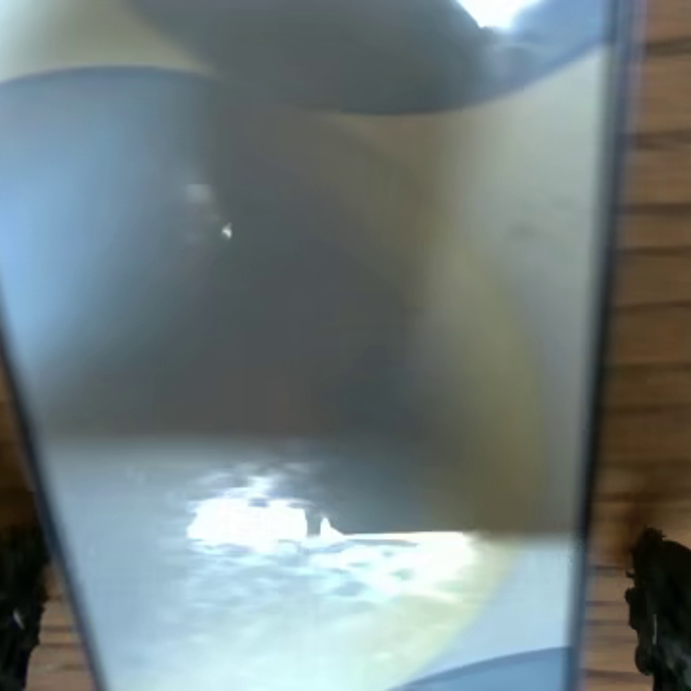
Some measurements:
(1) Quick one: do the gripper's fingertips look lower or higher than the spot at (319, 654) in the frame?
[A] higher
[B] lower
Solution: A
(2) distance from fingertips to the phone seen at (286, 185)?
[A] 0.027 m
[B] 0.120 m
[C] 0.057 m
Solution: C
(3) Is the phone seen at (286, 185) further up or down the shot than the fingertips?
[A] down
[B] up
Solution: B
